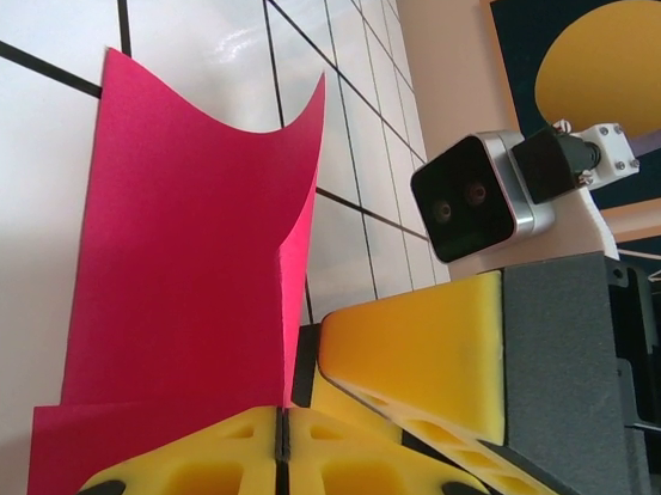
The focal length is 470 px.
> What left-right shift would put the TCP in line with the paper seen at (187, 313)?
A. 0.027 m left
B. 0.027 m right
A
